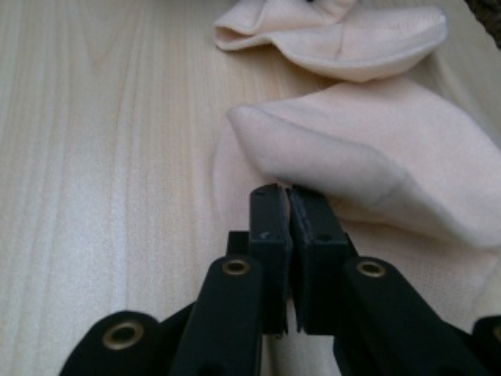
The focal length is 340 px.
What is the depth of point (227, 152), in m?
0.117
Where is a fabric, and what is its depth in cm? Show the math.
Position in the image: (362, 49)
Opposite edges: (214, 30), (434, 46)
Span in the image = √((434 - 214)² + (46 - 30)²) = 221 px
Physical span ≈ 9.1 cm
Distance from the camera = focal length × physical span / span in the image = 340 × 9.1 / 221 = 14.0 cm
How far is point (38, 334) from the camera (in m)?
0.096
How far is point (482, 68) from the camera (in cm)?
16.1
